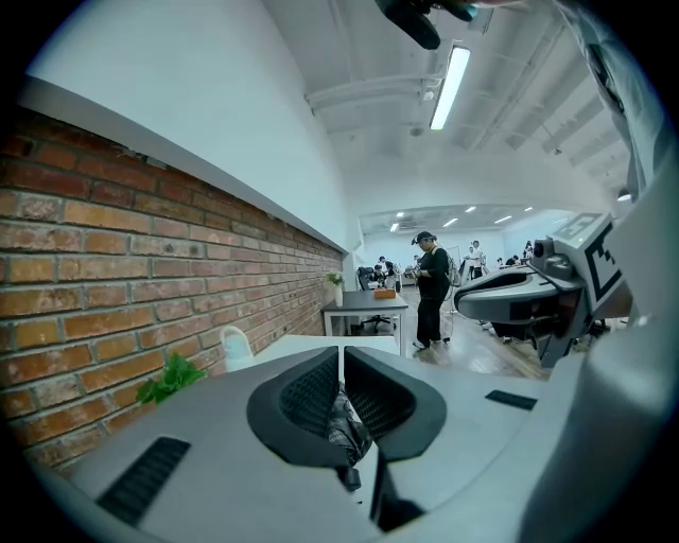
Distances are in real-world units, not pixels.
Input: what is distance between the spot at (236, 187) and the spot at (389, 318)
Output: Roughly 3.22 m
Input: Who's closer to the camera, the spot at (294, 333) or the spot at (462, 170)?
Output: The spot at (294, 333)
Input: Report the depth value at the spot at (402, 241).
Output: Roughly 4.79 m
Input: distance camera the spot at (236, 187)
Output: Roughly 0.50 m
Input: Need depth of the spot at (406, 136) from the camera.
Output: Roughly 2.19 m
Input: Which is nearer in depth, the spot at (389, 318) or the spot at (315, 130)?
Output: The spot at (315, 130)
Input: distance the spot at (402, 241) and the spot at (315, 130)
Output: Roughly 4.05 m
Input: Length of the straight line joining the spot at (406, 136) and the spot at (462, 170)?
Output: Roughly 1.39 m
